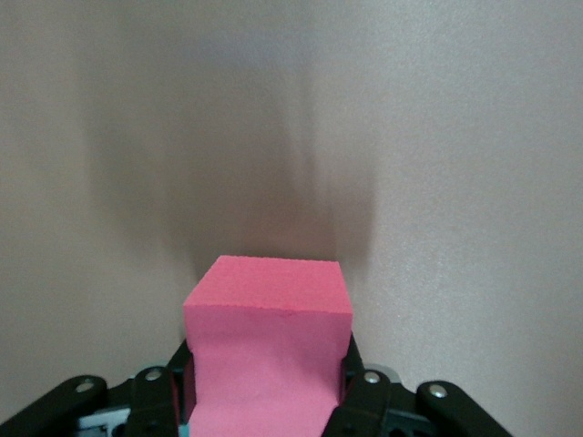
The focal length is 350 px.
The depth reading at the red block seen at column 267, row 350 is 12.7 centimeters.
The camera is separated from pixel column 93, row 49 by 17.3 centimeters.
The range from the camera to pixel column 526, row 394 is 18.3 centimeters.
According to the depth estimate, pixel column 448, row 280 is 17.6 centimeters from the camera.
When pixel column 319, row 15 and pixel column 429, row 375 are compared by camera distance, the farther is pixel column 429, row 375.
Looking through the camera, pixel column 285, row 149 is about 17.2 centimeters away.
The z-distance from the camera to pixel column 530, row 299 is 17.3 centimeters.
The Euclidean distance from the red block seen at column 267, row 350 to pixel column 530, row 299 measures 13.5 centimeters.
